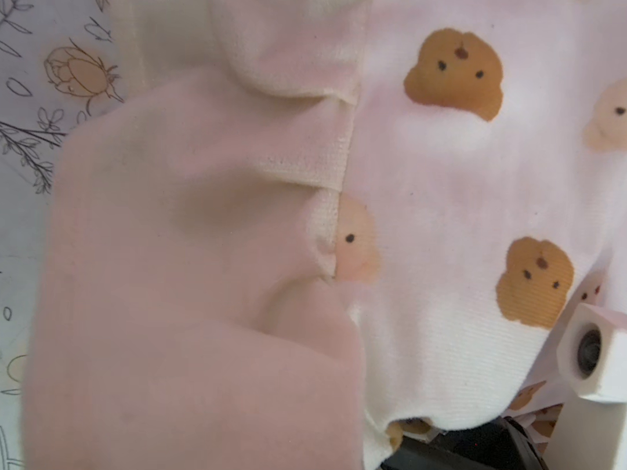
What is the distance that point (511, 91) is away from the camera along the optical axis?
128 millimetres

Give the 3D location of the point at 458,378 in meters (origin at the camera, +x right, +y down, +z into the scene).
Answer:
(0.045, 0.042, 0.113)

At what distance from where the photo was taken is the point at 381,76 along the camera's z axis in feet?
0.390

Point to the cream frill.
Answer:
[188,274]

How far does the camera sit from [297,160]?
0.113m

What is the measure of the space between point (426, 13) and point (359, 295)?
8.5 cm

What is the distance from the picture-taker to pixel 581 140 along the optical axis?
0.450 ft

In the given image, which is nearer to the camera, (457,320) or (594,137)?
(457,320)

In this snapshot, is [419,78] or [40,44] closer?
[419,78]

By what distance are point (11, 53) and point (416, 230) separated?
15.0 cm

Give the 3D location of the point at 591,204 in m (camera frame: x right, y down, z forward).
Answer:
(0.104, -0.011, 0.135)

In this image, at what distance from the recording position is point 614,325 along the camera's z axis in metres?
0.104

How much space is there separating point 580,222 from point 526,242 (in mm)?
29

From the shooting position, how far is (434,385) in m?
0.112

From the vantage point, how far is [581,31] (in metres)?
0.141

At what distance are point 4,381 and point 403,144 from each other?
165 millimetres

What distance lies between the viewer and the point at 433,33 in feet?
0.405
